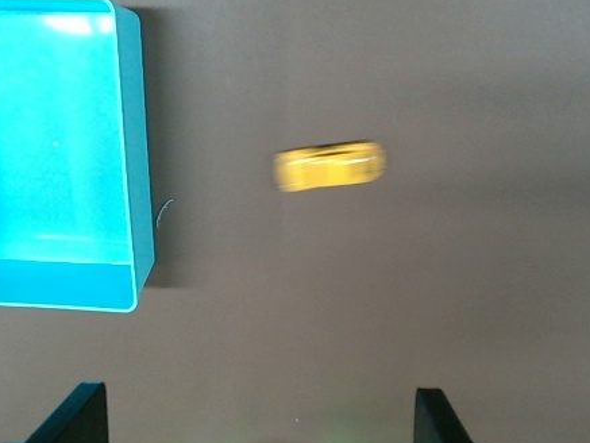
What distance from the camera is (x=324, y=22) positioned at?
22.12 inches

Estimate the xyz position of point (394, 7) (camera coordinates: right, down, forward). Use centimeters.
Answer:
(10.6, -22.8, 55.4)

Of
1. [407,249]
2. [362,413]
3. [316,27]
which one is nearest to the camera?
[316,27]

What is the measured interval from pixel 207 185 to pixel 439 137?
0.911 feet

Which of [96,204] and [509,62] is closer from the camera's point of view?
[509,62]

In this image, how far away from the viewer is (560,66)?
0.569m

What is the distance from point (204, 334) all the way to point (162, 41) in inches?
14.62

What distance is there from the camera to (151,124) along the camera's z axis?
60.5 cm

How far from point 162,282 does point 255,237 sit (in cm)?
13.8

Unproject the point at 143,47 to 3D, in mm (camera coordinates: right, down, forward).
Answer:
(-168, -192, 577)

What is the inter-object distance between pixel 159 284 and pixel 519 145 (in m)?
0.470

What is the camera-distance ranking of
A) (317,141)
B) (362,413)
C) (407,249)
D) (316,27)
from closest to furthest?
1. (316,27)
2. (317,141)
3. (407,249)
4. (362,413)

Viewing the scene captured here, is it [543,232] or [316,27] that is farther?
[543,232]

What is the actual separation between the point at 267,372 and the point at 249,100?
1.194 ft

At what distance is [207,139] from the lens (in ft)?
1.999

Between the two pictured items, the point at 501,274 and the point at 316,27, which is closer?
the point at 316,27

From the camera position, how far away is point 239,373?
2.353ft

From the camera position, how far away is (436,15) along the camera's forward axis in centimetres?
55.6

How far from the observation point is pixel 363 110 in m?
0.592

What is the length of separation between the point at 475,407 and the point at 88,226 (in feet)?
1.877

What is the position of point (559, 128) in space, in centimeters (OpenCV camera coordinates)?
(30.1, -10.5, 59.2)

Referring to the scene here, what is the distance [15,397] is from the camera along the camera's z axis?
744mm

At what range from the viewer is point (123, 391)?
2.406ft
